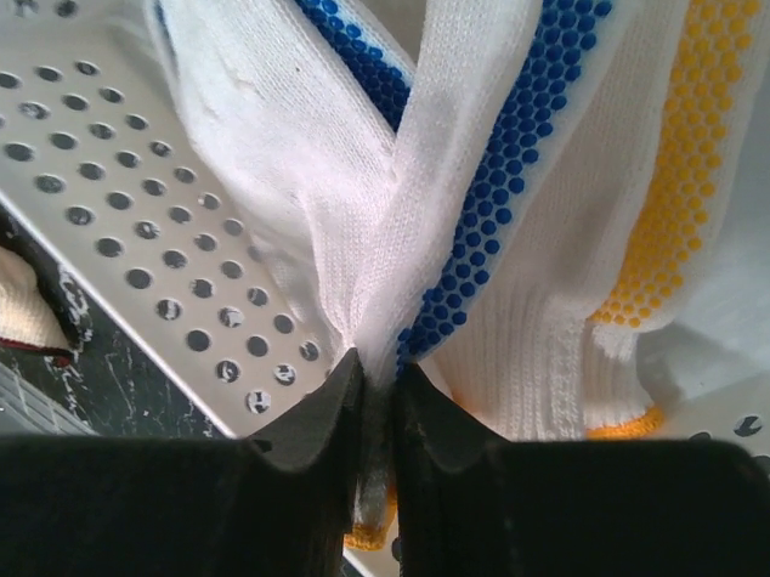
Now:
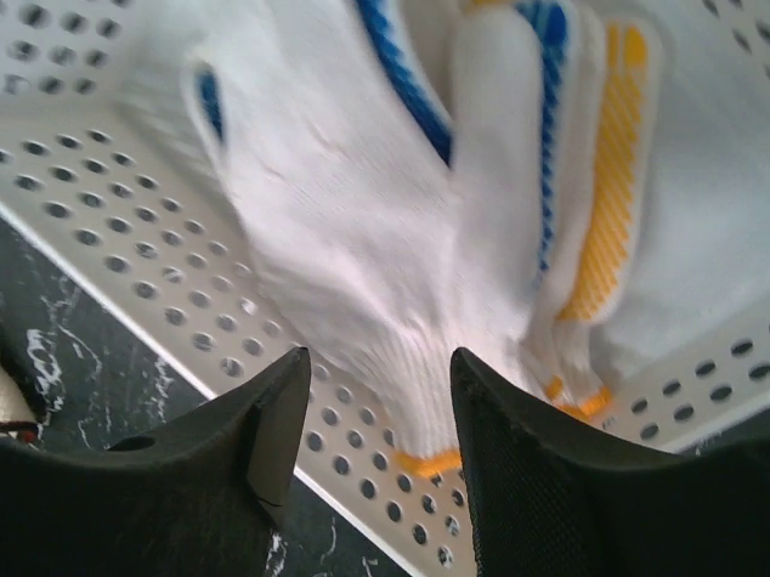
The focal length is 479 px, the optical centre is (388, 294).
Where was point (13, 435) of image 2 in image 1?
[49, 360]
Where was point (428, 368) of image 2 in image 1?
hidden
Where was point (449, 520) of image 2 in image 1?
hidden
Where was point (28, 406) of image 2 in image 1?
[63, 333]
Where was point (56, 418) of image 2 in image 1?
[87, 347]
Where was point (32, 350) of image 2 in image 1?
[63, 283]
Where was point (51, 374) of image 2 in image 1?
[80, 307]
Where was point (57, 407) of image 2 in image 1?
[88, 338]
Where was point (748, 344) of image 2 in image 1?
out of view
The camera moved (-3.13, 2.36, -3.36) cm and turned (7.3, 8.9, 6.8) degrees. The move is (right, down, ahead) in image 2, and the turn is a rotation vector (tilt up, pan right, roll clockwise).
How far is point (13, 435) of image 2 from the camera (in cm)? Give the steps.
Match in image 1: (49, 360)
Lens distortion: small
Corrected for the turn = (49, 360) rotated by (-7.3, -8.9, -6.8) degrees = (-76, 490)
Disparity in x = -76 - 13 = -89 px
Pixels from centre = -76 - 388 = -464 px
Depth = (focal length × move right - pixels from centre × move ahead) / disparity = (479 × (-3.13) - (-464) × (-3.36)) / (-89) = (-1499.27 - 1559.04) / (-89) = -3058.31 / (-89) = 34.4 cm
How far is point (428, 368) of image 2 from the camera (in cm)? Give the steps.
Match in image 1: hidden, so can't triangulate
Depth ≈ 19.8 cm
